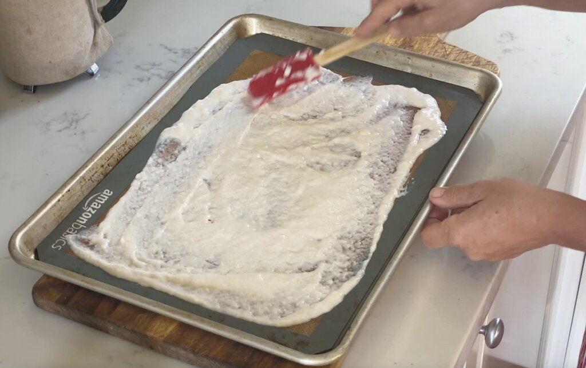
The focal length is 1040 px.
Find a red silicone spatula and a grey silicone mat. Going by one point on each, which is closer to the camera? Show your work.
Red silicone spatula: at (302, 68), depth ≈ 114.5 cm
Grey silicone mat: at (391, 227), depth ≈ 100.4 cm
Depths: 100.4 < 114.5
Closer to the camera: grey silicone mat
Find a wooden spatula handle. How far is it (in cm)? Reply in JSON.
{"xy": [349, 46], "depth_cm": 109.3}
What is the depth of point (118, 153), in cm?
107.4
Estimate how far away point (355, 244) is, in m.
0.990
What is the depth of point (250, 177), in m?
1.062
